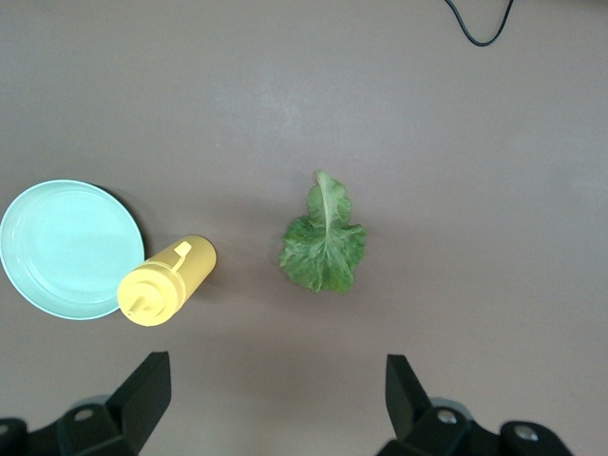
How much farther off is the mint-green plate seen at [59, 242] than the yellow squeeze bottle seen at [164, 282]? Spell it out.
Fifteen centimetres
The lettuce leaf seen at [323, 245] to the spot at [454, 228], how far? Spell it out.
Nineteen centimetres
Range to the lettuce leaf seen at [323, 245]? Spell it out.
Fifty-one centimetres
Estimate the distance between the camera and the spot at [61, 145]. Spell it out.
Fifty centimetres
